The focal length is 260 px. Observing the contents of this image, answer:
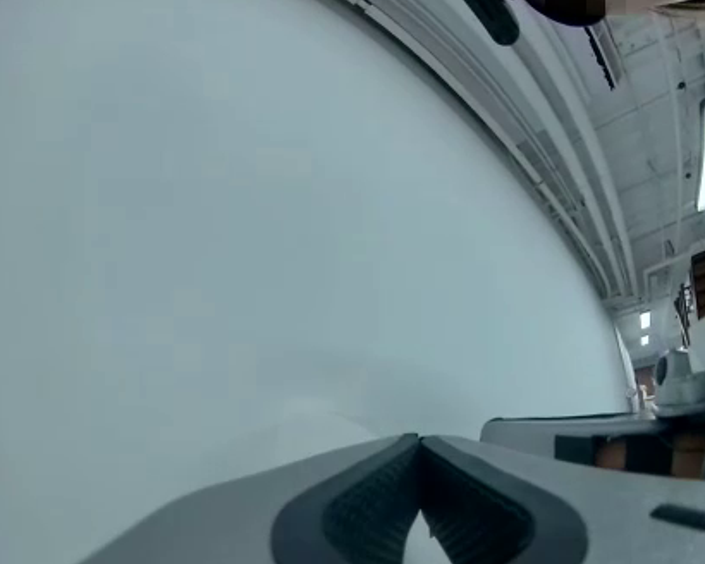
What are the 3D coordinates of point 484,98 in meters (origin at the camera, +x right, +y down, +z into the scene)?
(0.578, -0.922, 1.044)

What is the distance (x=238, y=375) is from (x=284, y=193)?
226mm

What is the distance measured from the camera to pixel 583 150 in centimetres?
109.8

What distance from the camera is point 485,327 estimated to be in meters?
0.48

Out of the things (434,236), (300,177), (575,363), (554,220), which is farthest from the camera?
(554,220)

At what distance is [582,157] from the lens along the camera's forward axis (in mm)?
1134

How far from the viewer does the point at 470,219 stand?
60.5cm

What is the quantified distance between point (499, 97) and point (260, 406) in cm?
151.9

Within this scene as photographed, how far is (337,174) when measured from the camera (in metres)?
0.40

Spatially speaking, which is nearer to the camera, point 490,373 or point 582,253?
point 490,373

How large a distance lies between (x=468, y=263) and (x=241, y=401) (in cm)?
49.0

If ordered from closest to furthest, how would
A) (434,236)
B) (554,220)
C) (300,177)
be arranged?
(300,177) < (434,236) < (554,220)

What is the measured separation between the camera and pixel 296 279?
309 mm

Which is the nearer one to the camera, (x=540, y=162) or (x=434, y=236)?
(x=434, y=236)

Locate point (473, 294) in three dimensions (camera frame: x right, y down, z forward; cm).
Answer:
(24.9, 2.3, 49.8)

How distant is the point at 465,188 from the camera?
66.0 cm

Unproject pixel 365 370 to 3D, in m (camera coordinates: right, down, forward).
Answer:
(0.013, 0.108, 0.309)

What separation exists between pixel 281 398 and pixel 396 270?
24.4cm

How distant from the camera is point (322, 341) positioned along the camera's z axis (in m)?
0.30

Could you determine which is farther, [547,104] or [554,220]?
[554,220]

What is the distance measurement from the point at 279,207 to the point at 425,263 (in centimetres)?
25.2

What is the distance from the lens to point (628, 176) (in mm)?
1124

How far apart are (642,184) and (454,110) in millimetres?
1650
